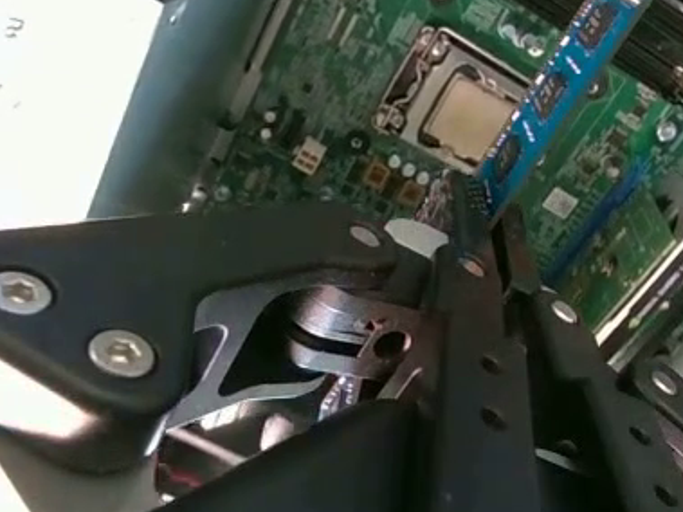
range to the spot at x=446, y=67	30 centimetres
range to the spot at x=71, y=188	20 centimetres
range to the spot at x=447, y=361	9 centimetres
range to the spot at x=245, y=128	34 centimetres
